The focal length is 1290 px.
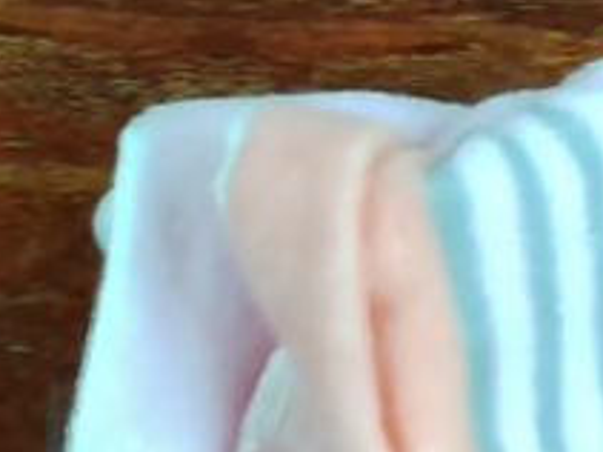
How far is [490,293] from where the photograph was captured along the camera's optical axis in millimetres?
305

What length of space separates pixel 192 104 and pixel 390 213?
86mm

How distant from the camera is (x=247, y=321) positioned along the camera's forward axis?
33.9 cm

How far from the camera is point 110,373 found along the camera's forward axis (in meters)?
0.34

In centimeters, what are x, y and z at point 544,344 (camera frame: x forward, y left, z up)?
(31.8, -5.9, -2.9)

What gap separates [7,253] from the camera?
0.38 m

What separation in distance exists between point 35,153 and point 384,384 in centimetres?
14.0

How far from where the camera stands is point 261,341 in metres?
0.34

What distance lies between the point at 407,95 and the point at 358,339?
0.12 metres

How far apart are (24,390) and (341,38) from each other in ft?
0.47

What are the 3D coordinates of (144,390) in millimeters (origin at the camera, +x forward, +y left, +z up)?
(337, 41, -43)

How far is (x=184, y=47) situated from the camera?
1.255 feet

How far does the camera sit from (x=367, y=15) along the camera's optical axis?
1.271 feet

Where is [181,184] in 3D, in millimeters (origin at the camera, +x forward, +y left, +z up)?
(344, 32, 11)

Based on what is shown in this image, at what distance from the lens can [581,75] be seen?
341 mm

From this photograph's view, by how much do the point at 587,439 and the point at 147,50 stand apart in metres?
0.17

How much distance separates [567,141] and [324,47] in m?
0.10

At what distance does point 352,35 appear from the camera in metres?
0.39
